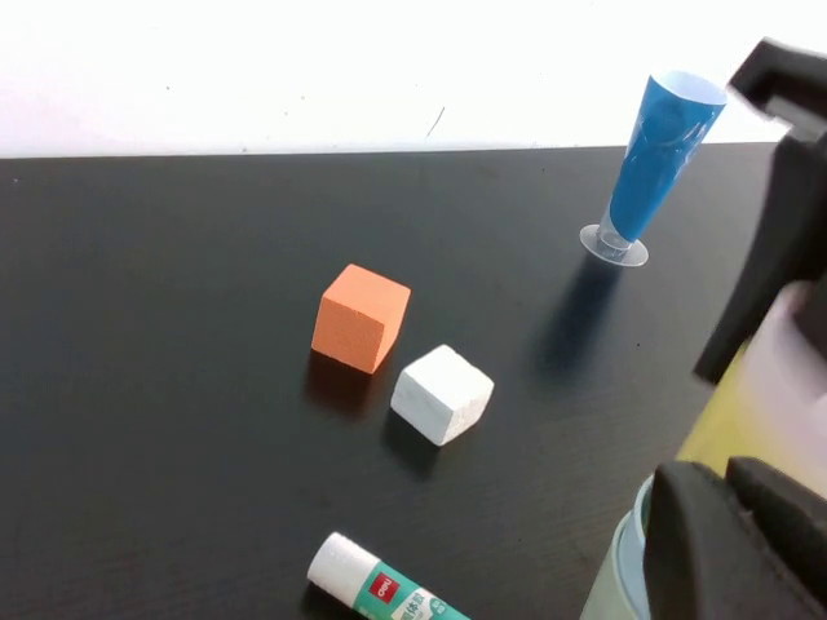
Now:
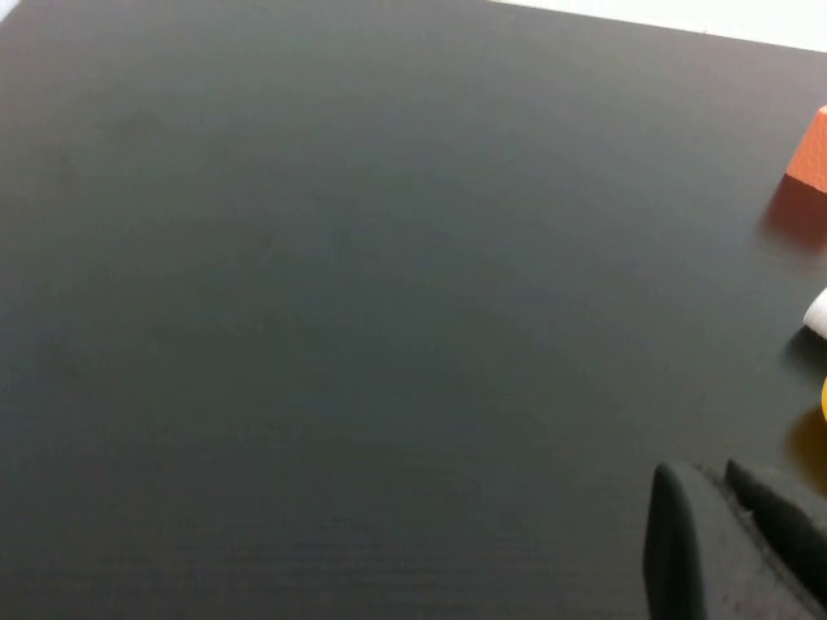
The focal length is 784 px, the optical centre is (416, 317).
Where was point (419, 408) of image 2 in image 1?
out of view
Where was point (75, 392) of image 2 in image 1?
out of view
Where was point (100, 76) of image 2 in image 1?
out of view
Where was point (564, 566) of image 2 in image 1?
out of view
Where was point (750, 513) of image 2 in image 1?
on the gripper
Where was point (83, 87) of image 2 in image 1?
out of view
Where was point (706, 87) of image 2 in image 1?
[235, 244]
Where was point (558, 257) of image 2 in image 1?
[33, 592]
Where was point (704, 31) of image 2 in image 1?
[241, 156]
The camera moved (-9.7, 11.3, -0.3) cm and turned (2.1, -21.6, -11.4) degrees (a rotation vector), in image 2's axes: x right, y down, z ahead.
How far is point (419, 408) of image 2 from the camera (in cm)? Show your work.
Same point in image 1: out of view, so can't triangulate
Estimated depth ≈ 23.5 cm
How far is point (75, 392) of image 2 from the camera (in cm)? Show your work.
Same point in image 1: out of view, so can't triangulate
Estimated depth ≈ 21.8 cm
